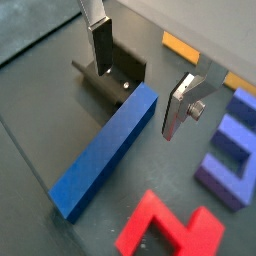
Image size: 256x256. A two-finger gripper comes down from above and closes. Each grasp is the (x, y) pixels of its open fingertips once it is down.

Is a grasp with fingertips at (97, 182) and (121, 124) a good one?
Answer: No

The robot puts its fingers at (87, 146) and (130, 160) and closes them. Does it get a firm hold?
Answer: Yes

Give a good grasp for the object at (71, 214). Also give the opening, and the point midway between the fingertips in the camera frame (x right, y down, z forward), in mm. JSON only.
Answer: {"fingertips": [[99, 129], [122, 175]], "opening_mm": 76, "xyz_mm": [-24, 29, 257]}

